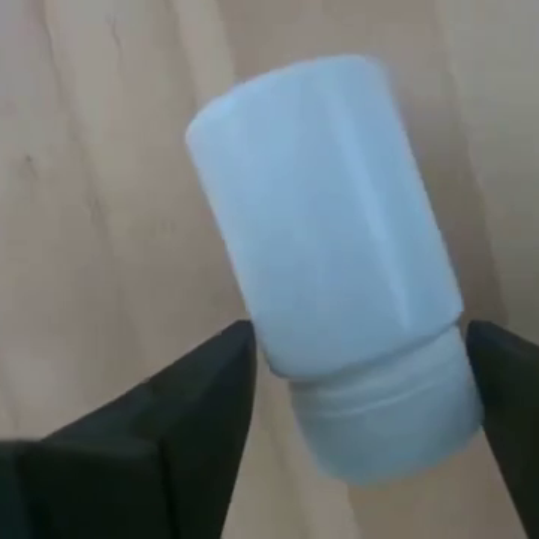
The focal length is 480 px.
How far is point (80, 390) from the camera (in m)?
0.14
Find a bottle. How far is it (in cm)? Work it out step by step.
Location: (298, 144)
Edge pixels: (274, 72), (410, 472)
Size in pixels = sqrt((410 - 274)^2 + (472 - 72)^2) = 422 px
True size: about 7.8 cm
Depth = focal length * true size / size in pixels = 480 * 7.8 / 422 = 8.9 cm
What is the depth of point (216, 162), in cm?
9.3
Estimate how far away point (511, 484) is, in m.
0.09
